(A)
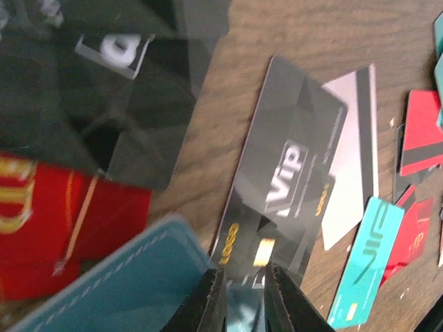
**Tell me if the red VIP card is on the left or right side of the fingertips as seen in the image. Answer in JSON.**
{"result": "right"}

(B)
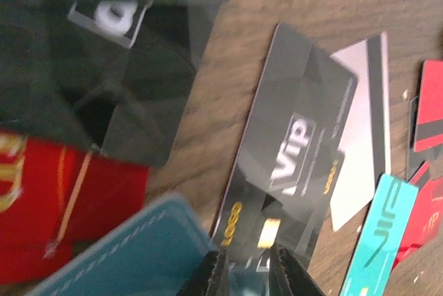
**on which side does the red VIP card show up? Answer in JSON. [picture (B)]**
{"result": "right"}

